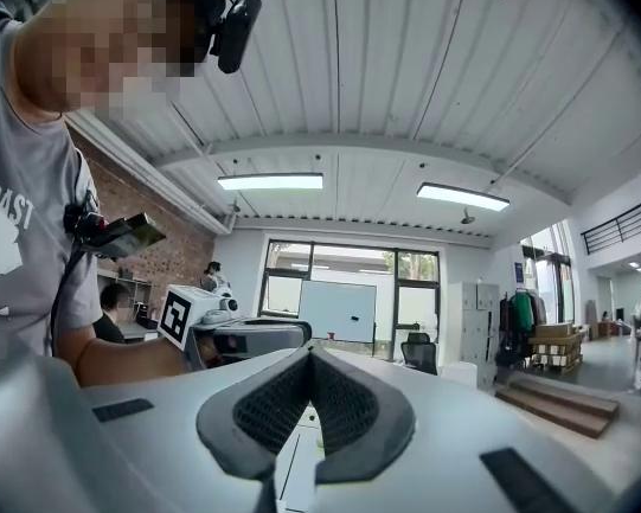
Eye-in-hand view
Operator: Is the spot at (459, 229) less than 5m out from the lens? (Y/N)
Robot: Y
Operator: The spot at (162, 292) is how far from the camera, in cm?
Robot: 213.1
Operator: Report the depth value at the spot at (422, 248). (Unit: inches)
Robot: 131.7
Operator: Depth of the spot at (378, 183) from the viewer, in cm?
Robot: 218.5
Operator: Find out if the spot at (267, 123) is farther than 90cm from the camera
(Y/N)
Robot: Y
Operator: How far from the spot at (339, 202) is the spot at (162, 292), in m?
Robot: 3.086
